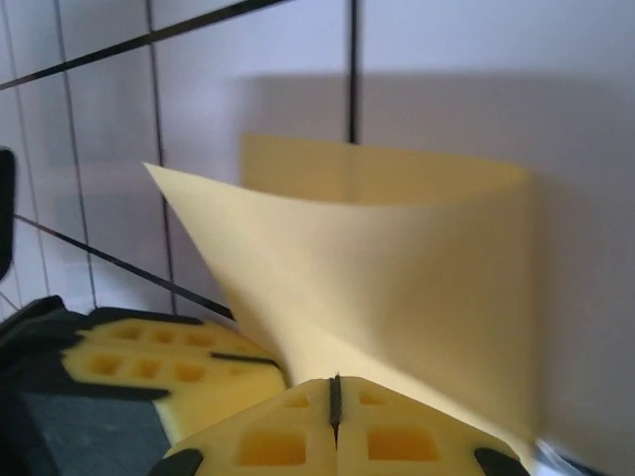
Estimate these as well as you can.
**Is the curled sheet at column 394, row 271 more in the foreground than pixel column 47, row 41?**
Yep.

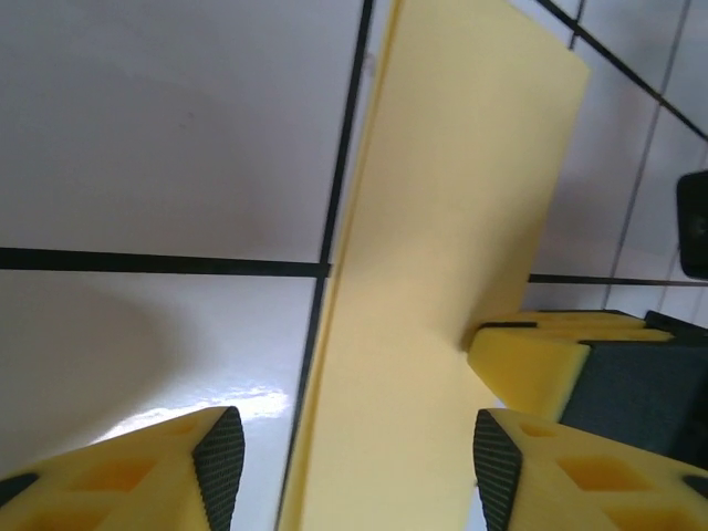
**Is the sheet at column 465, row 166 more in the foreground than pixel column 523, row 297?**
Yep.

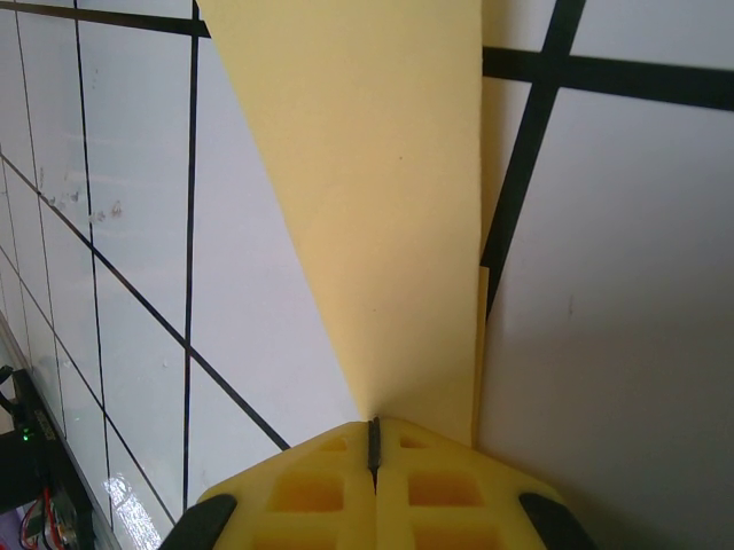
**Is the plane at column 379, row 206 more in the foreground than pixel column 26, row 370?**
Yep.

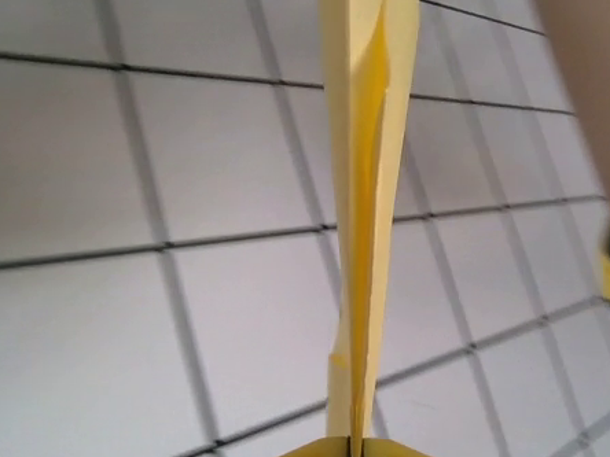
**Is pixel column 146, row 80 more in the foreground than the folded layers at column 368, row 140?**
Nope.

